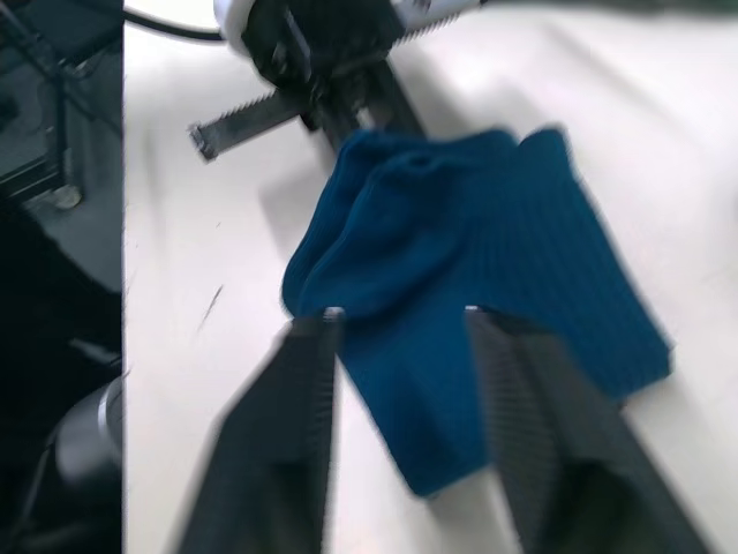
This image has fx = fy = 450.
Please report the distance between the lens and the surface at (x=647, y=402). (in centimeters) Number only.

13.6

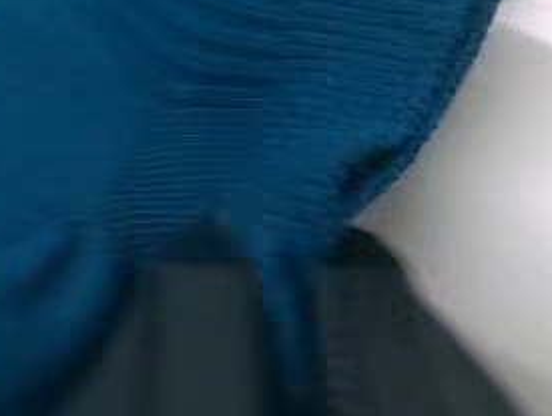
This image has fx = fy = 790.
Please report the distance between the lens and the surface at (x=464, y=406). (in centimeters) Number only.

6.8

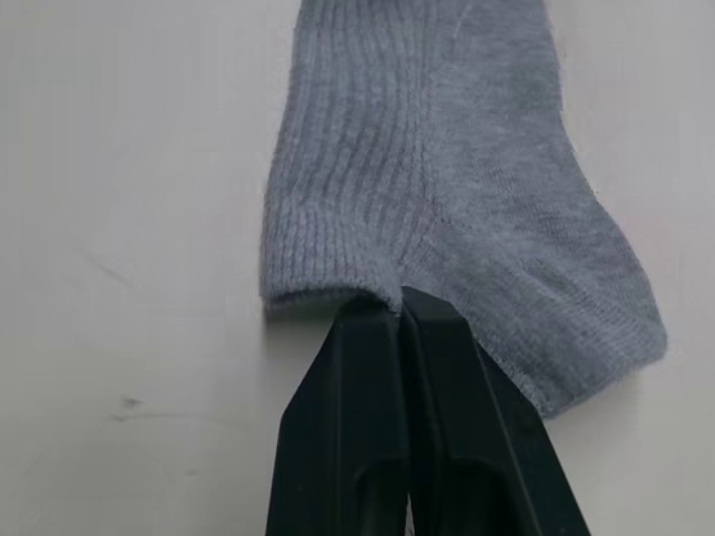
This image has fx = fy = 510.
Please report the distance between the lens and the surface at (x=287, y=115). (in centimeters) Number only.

10.7

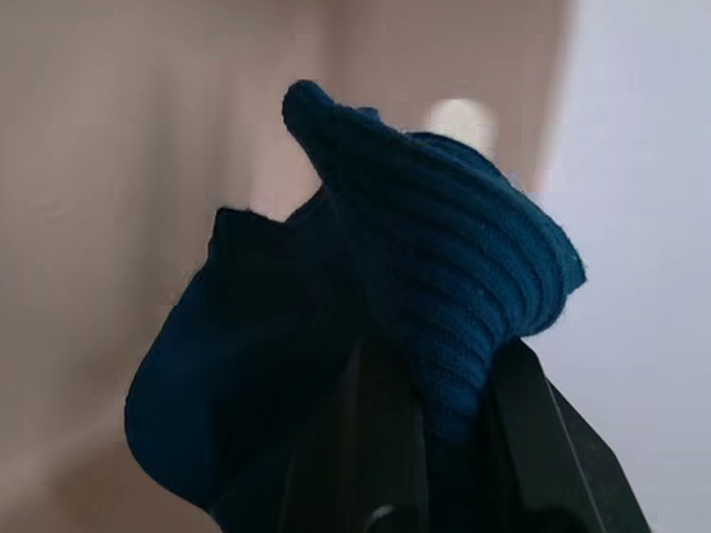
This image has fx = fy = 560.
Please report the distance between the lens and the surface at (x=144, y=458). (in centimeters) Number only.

11.8

